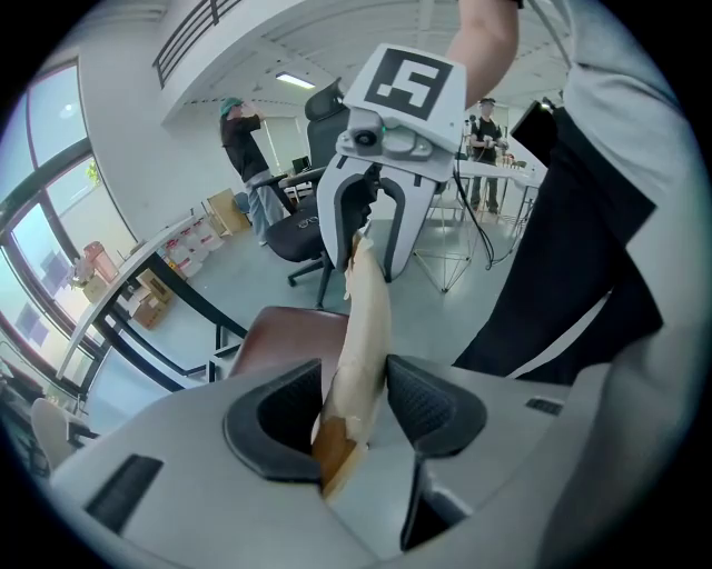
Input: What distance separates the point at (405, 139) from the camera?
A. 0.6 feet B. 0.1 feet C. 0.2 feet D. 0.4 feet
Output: D
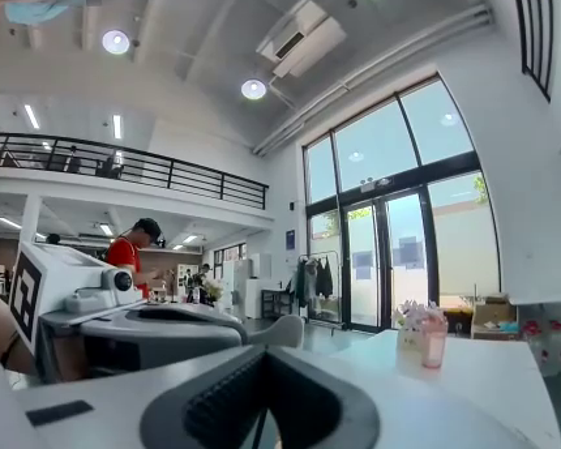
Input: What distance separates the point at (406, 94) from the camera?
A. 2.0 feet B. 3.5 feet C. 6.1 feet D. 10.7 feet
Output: D
